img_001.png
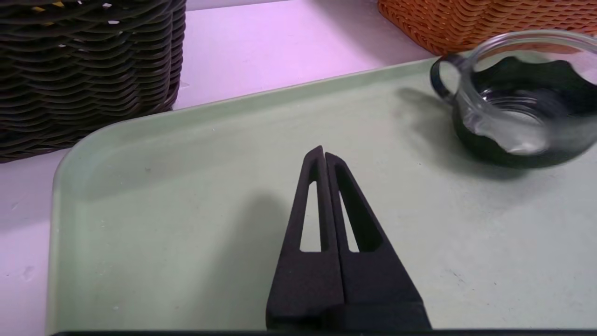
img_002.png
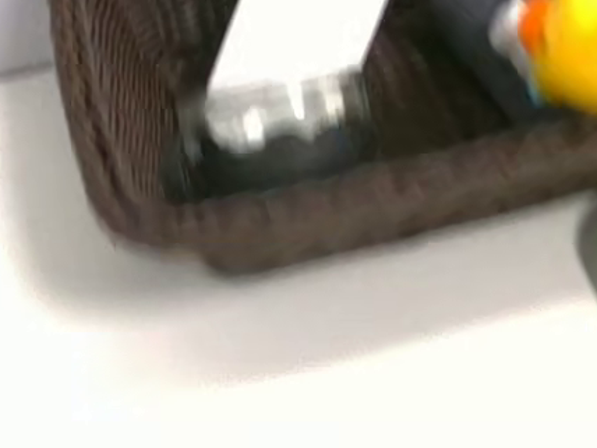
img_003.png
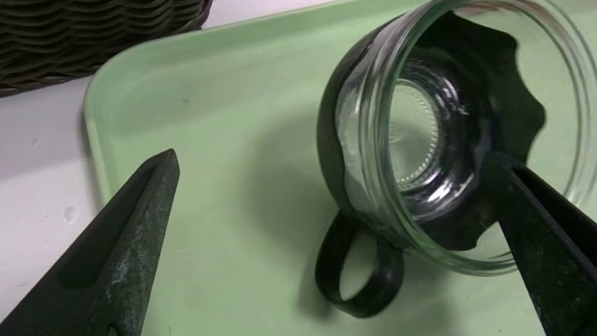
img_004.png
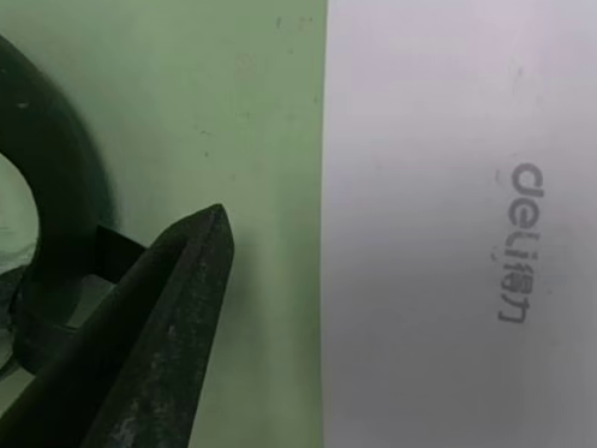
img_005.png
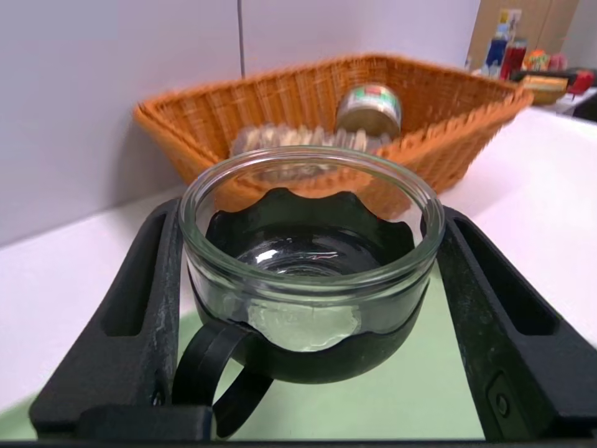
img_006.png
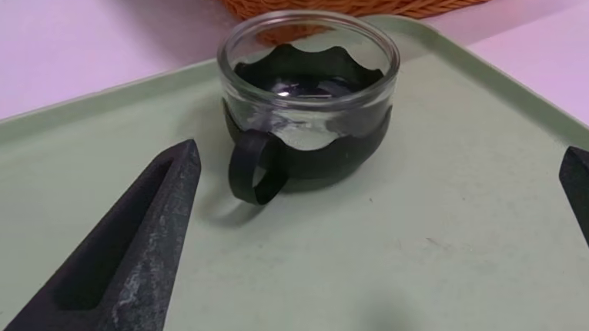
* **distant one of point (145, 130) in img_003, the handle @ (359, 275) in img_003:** point (145, 130) in img_003
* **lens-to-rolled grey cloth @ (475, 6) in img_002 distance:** 421 mm
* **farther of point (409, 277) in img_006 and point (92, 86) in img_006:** point (92, 86) in img_006
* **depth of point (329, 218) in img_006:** 213 mm
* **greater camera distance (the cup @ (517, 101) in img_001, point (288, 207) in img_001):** the cup @ (517, 101) in img_001
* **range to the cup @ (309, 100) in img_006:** 189 mm
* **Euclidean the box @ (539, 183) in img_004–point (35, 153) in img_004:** 85 mm
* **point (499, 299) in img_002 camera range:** 402 mm
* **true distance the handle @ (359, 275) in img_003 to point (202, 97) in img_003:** 103 mm
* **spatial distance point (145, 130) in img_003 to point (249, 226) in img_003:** 63 mm
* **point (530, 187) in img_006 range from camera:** 225 mm
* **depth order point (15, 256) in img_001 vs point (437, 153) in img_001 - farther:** point (437, 153) in img_001
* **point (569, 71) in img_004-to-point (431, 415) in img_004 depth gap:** 23 mm
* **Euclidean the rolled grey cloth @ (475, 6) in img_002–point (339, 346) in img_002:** 169 mm
